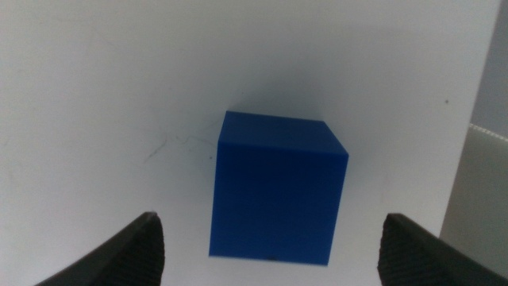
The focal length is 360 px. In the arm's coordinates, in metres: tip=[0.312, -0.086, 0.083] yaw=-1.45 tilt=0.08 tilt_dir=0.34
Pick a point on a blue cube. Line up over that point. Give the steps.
Blue cube: pixel (277, 187)
Going straight down, the gripper lands at: (272, 207)
Gap right in the image ≈ 0.002 m
Gap up in the image ≈ 0.009 m
Image right, in the arm's axes = (cos(yaw), sin(yaw)) = (cos(-1.45), sin(-1.45)) = (0.121, -0.993)
Image up, in the arm's axes = (-sin(yaw), cos(yaw)) = (0.993, 0.121)
Move = gap right * image right + gap up * image up = 0.002 * (0.121, -0.993) + 0.009 * (0.993, 0.121) = (0.009, -0.001) m
New position = tip + move = (0.312, -0.086) + (0.009, -0.001) = (0.321, -0.087) m
Distance to move = sqrt(0.009^2 + (-0.001)^2) = 0.009 m
Lined up to begin with (within 0.02 m)? 0.009 < 0.02, so yes
